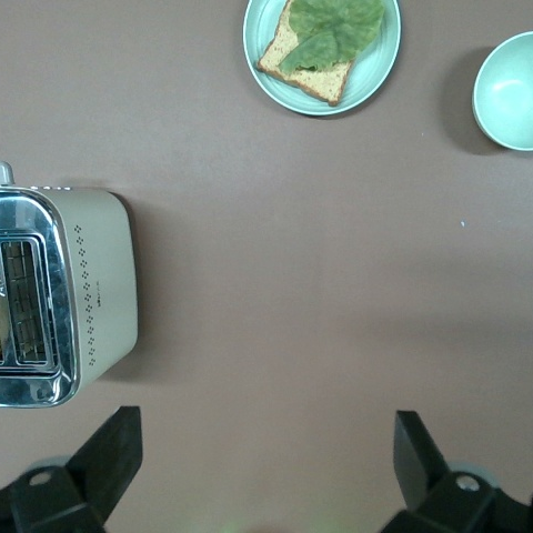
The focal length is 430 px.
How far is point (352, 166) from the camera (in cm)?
58.9
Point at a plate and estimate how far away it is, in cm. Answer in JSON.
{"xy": [374, 63], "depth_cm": 55.2}
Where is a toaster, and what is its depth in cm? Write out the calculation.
Pixel: (53, 243)
Edge pixels: (32, 187), (42, 407)
Size in the image = sqrt((42 - 32)**2 + (407 - 187)**2) = 220 px
Real size ~ 25.7 cm
Distance = focal length * real size / size in the image = 430 * 25.7 / 220 = 50.2 cm
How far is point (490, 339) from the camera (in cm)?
61.3
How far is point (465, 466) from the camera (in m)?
0.649
